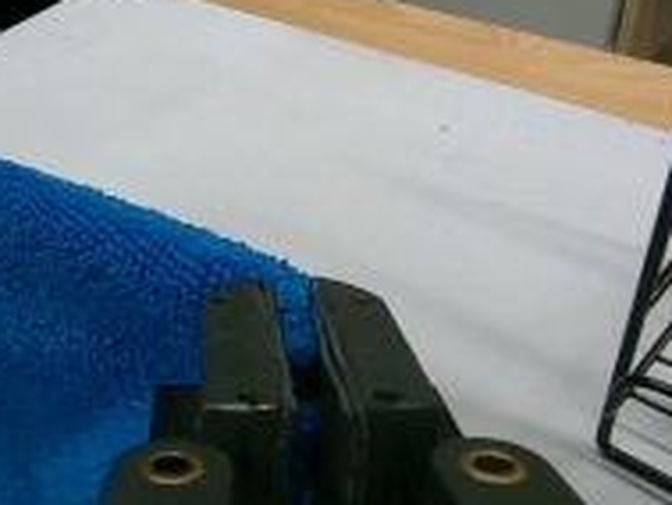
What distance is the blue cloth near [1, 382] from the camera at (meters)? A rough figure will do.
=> Its depth is about 0.15 m.
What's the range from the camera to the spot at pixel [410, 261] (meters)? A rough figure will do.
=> 0.34 m.
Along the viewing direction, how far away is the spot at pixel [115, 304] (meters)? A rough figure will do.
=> Depth: 0.13 m.
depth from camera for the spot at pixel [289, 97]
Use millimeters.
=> That's 449 mm.
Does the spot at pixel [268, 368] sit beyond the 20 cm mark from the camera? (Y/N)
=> N
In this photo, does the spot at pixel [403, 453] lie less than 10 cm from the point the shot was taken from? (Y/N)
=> Y
